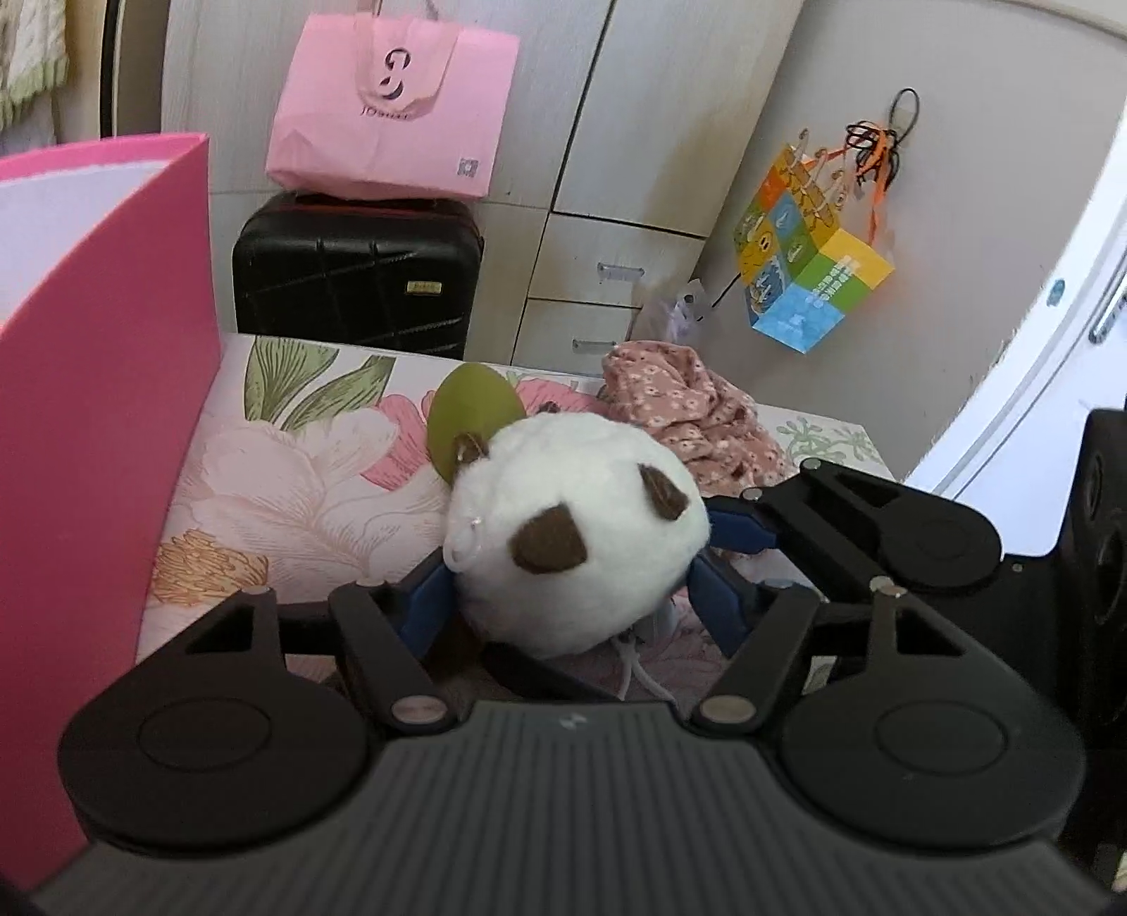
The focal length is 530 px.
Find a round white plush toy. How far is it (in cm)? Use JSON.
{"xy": [578, 536], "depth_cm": 12.5}
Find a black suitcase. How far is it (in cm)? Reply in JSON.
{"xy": [353, 275], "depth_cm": 62.9}
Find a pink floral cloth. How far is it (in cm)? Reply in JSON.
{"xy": [691, 416], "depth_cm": 19.9}
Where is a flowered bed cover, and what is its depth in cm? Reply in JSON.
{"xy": [296, 480], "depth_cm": 18.3}
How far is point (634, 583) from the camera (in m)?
0.13
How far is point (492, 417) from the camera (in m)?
0.18
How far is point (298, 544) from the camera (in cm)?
16.5
